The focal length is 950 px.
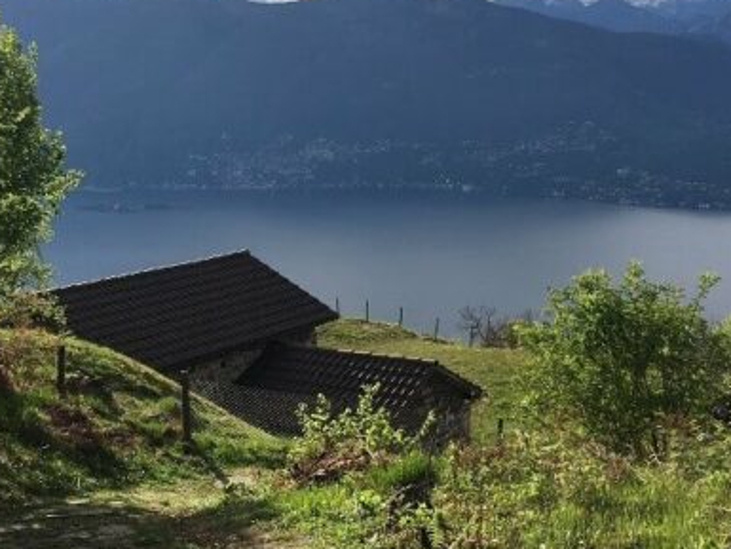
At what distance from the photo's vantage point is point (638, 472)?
10.3 metres

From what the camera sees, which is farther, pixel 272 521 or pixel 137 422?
pixel 137 422

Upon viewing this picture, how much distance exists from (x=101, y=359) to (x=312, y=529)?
17.8 m

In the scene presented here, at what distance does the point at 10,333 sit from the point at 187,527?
612 inches

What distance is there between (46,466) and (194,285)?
2483 centimetres

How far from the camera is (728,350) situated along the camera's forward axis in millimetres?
22450

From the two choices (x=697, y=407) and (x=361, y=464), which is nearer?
(x=361, y=464)

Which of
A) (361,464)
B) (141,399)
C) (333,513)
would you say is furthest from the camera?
(141,399)

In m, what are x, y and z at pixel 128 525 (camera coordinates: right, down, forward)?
(-3.11, 3.27, 12.36)

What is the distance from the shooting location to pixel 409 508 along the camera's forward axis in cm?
1020

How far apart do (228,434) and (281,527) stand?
14.2 metres

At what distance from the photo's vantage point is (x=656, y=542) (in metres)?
7.96

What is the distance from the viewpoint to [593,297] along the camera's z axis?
20998 mm

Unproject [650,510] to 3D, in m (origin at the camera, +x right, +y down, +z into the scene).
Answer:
(2.58, 2.14, 8.90)

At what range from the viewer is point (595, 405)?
69.9 feet

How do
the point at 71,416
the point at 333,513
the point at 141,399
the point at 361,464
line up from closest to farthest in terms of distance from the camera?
the point at 333,513, the point at 361,464, the point at 71,416, the point at 141,399

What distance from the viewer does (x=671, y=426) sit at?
1609cm

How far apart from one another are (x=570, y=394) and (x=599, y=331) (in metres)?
1.64

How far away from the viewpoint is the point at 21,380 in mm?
21532

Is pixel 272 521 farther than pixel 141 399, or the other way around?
pixel 141 399

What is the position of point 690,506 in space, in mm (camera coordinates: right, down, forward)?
(2883, 2060, 8747)

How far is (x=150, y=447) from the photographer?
21049 millimetres

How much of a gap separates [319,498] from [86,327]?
2616 cm
